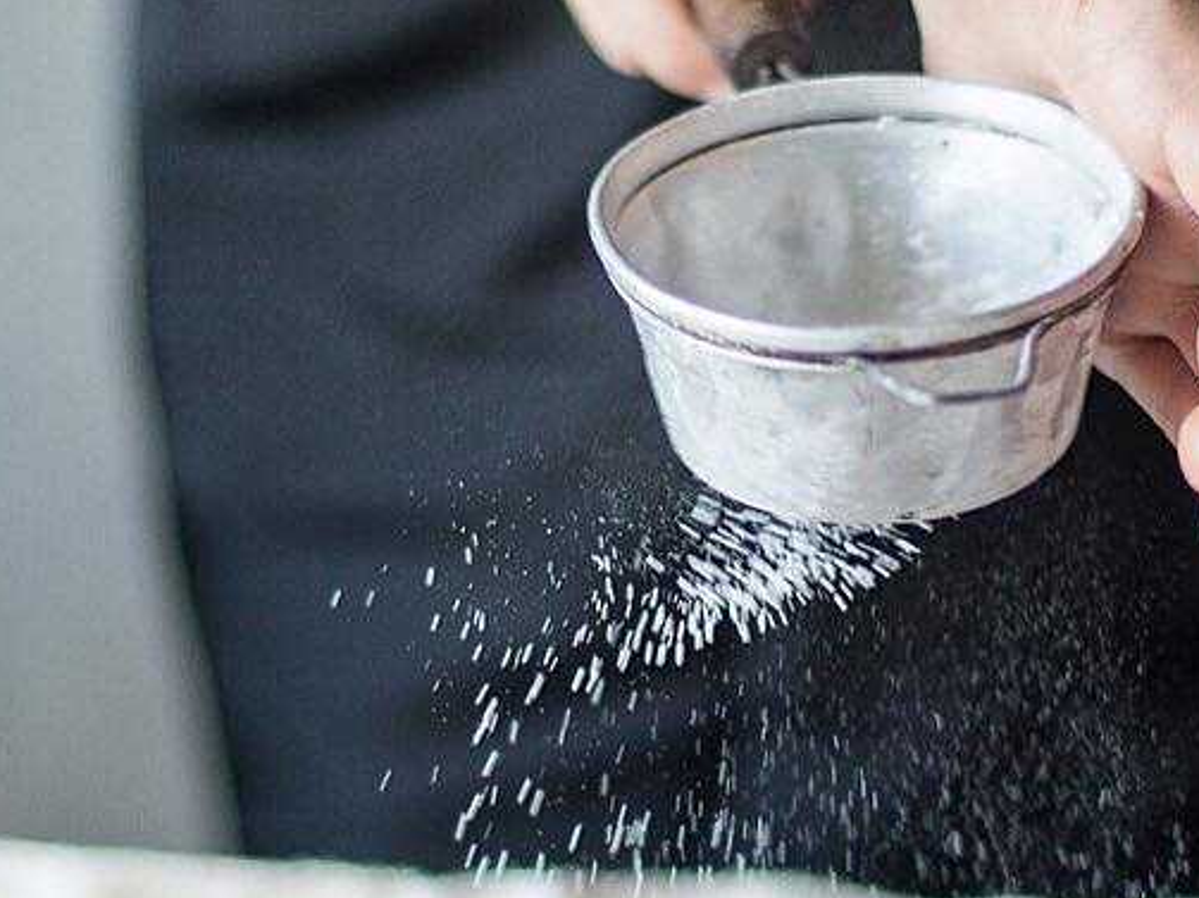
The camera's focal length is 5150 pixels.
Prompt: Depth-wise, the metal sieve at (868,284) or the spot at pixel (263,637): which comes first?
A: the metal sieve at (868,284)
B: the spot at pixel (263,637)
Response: A

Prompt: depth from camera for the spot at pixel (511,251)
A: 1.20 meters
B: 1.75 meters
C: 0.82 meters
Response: A

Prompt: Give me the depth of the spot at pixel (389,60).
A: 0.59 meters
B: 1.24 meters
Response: B

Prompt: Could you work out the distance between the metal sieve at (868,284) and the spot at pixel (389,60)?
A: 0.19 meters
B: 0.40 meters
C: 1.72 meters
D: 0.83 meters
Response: B

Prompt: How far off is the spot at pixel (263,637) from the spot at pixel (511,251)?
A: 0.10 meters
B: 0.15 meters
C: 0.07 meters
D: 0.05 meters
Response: B

